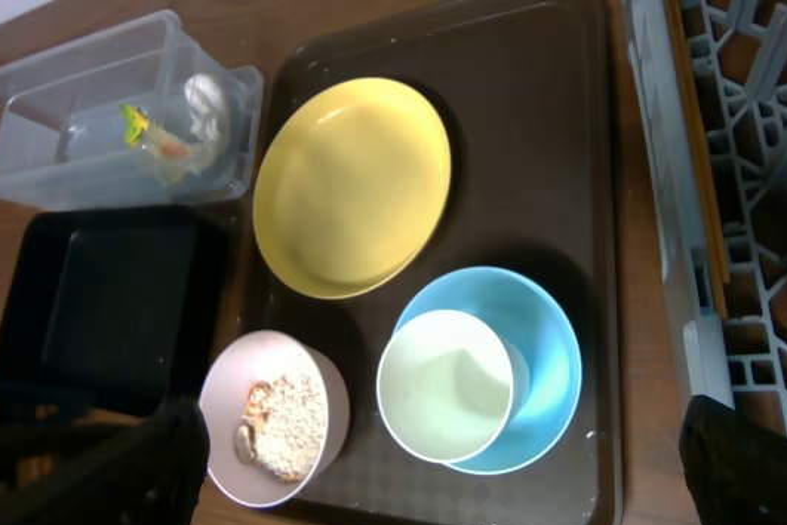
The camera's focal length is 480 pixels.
Relative to the yellow plate at column 352, row 190, tell me if the blue bowl at column 486, row 291 is right or left in the image.
Answer: Right.
On which side of the white bowl at column 266, row 353 does the gripper appear in the picture, right or left?
Answer: Right.
Hey, in this wrist-cam shot, is the yellow plate at column 352, row 190 down or up from the white bowl at column 266, row 353?
Answer: Up.
